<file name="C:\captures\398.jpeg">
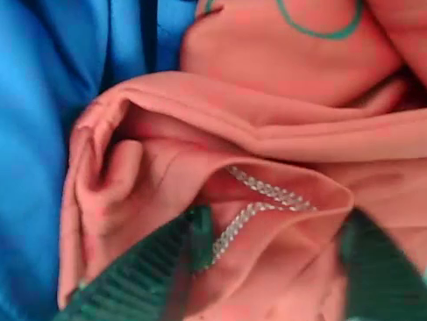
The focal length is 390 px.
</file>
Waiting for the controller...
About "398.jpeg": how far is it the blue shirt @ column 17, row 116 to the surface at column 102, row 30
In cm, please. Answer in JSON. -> {"result_cm": 3.4}
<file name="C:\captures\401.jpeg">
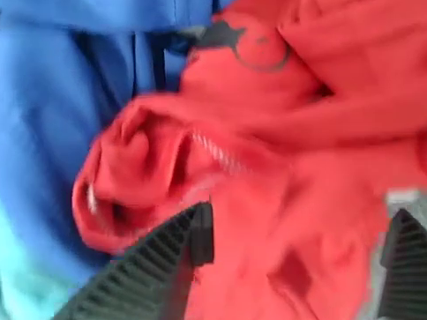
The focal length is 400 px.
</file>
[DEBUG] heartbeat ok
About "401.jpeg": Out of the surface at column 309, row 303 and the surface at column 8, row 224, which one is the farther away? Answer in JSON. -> {"result": "surface at column 309, row 303"}
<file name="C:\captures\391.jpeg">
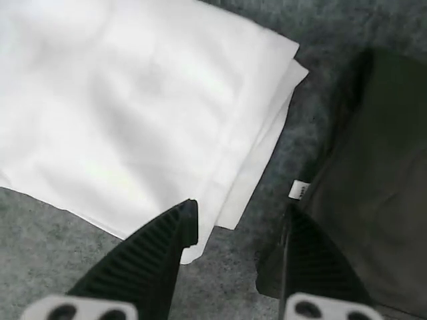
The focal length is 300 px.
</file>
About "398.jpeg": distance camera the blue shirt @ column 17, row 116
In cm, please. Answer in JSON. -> {"result_cm": 8.8}
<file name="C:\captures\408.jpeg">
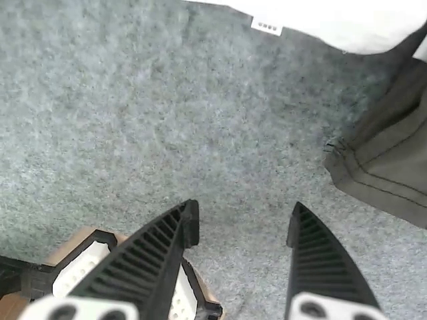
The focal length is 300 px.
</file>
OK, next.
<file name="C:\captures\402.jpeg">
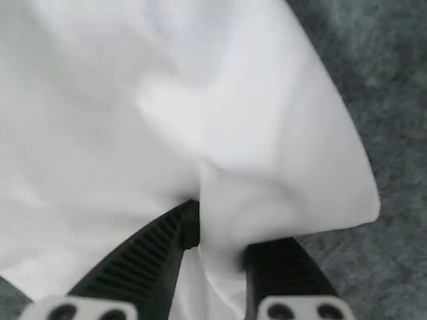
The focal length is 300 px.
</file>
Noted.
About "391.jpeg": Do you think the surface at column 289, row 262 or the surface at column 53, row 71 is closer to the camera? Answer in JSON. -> {"result": "surface at column 289, row 262"}
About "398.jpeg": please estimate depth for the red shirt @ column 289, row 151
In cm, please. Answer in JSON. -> {"result_cm": 9.7}
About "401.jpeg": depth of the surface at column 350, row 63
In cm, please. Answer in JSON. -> {"result_cm": 15.9}
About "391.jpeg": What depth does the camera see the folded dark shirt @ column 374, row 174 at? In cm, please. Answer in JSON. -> {"result_cm": 16.8}
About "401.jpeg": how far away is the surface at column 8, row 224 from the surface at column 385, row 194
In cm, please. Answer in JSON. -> {"result_cm": 15.3}
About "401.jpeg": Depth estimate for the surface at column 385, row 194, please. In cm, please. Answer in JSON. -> {"result_cm": 17.9}
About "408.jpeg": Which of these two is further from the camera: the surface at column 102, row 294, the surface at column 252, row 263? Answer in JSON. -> {"result": "surface at column 252, row 263"}
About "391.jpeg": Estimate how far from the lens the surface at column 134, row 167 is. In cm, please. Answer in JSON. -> {"result_cm": 19.7}
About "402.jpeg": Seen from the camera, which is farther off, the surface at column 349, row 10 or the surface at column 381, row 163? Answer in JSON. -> {"result": "surface at column 381, row 163"}
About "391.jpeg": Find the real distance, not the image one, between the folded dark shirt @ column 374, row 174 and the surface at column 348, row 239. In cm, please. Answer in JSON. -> {"result_cm": 4.8}
